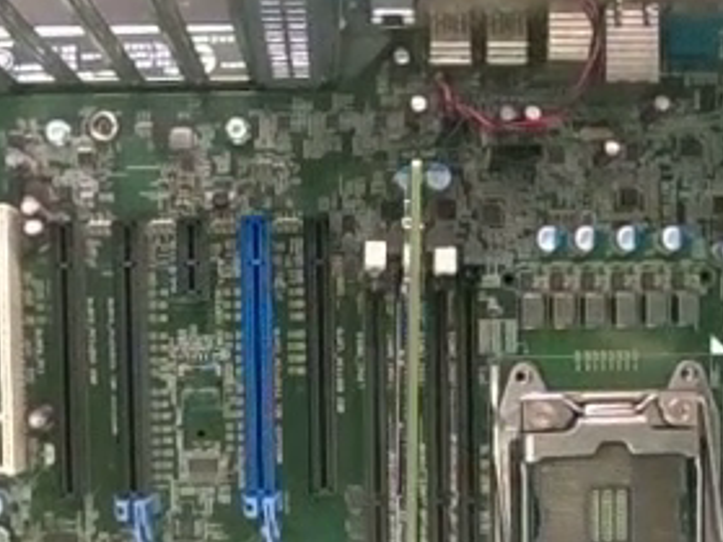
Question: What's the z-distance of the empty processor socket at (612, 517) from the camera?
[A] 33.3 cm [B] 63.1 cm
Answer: [A] 33.3 cm

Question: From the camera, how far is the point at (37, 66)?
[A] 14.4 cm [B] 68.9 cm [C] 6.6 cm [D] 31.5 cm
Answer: [D] 31.5 cm

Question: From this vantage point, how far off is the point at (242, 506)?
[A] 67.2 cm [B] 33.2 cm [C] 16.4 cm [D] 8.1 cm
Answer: [B] 33.2 cm

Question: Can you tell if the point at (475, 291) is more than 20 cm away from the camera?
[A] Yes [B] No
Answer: [A] Yes

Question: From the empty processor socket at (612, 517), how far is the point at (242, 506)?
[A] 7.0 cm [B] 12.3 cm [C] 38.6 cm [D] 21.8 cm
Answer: [B] 12.3 cm

